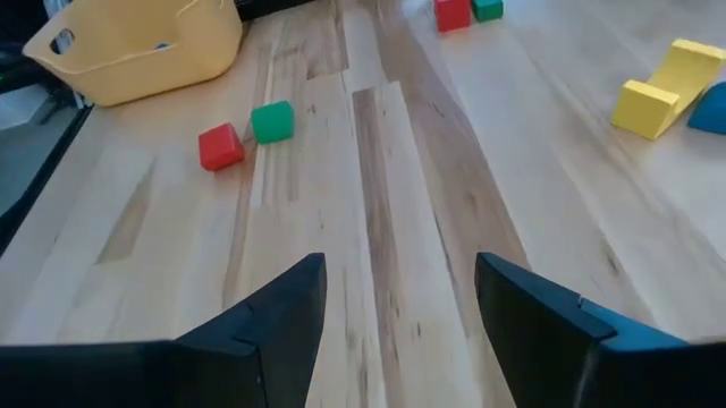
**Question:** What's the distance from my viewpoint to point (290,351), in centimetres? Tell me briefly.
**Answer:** The depth of point (290,351) is 7.4 centimetres.

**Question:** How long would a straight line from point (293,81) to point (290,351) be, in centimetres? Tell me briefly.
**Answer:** Between point (293,81) and point (290,351), the distance is 33.9 centimetres.

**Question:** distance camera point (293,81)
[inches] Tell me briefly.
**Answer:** The distance between the lens and point (293,81) is 14.5 inches.

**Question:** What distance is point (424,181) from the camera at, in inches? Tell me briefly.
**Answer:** From the viewpoint of this photo, point (424,181) is 10.0 inches away.

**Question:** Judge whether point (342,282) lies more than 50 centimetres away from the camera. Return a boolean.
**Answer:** false

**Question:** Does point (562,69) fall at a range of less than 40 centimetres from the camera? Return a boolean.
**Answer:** true

